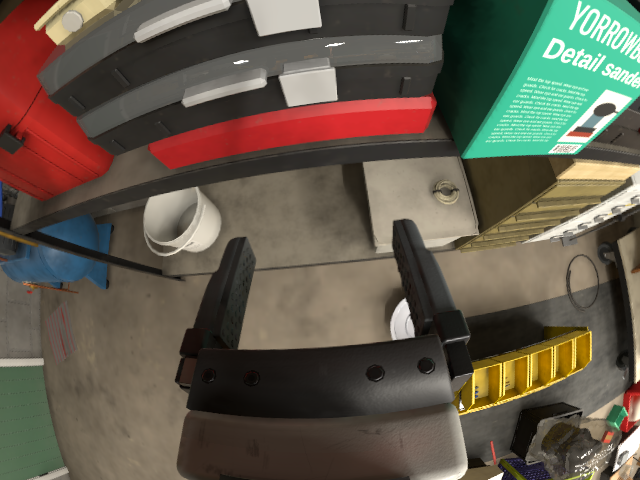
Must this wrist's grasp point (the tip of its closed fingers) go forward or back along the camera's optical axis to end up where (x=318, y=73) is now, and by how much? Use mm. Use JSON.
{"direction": "forward", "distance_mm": 35}

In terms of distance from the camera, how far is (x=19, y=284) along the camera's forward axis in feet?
3.405

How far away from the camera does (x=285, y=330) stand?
1025mm

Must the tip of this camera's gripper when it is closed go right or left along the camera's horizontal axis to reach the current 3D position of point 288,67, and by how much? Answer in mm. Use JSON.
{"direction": "left", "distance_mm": 23}

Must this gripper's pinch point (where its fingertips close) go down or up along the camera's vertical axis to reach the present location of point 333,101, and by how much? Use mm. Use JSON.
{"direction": "up", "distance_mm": 121}

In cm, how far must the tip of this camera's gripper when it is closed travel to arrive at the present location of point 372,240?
82.0

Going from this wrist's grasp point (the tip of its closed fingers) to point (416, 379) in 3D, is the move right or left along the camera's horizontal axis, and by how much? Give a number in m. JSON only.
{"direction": "right", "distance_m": 0.023}

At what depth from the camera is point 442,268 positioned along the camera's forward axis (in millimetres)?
1017

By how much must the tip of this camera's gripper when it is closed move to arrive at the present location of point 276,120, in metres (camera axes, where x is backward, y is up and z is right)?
(-0.096, 0.108, -0.040)

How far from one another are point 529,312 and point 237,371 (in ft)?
4.265

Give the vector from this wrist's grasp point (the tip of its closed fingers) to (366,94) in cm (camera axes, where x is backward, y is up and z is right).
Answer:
(-7.7, 12.5, 3.9)

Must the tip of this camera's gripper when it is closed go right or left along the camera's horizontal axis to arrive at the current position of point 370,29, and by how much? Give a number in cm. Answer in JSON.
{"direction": "right", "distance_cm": 3.4}

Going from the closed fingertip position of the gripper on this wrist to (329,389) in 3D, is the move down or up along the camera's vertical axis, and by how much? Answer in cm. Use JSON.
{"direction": "down", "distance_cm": 3.5}

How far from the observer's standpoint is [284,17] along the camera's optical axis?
12.1 cm

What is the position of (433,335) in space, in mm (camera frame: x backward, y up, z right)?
(-65, -25, 30)

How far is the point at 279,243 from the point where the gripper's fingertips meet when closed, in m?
0.846

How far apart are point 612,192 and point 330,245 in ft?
2.956

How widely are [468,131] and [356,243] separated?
724 millimetres

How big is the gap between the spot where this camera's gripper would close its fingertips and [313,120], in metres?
0.148

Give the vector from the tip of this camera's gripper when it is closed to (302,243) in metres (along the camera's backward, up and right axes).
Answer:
(-0.824, -0.012, -0.062)
